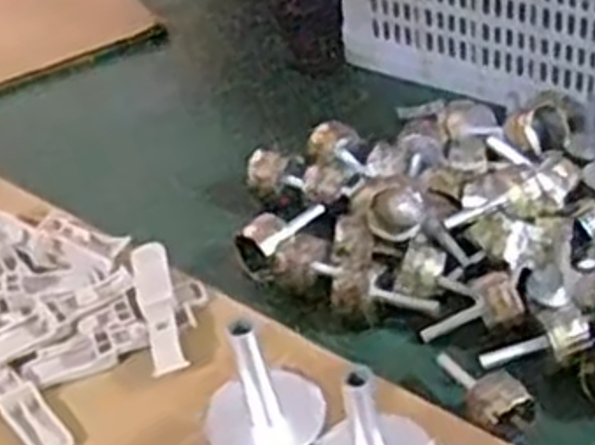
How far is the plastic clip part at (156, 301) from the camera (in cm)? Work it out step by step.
Edges: (144, 244), (171, 372)
True size ≈ 7.8 cm
Size in pixels = √((171 - 144)² + (372 - 244)²) = 131 px
Focal length ≈ 1100 px
Distance = focal length · true size / size in pixels = 1100 · 7.8 / 131 = 65.5 cm
